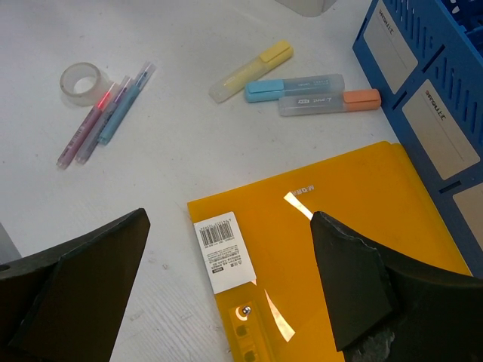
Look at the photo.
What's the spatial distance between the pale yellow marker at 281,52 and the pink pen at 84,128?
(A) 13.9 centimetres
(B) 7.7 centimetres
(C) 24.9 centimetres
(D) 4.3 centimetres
C

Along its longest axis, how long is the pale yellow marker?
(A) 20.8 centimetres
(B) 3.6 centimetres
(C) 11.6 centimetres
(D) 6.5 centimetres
C

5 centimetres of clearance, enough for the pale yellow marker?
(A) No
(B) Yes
B

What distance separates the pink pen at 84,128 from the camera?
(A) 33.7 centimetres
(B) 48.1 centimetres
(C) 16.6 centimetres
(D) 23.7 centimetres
A

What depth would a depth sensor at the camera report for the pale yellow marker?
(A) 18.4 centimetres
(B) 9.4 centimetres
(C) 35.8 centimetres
C

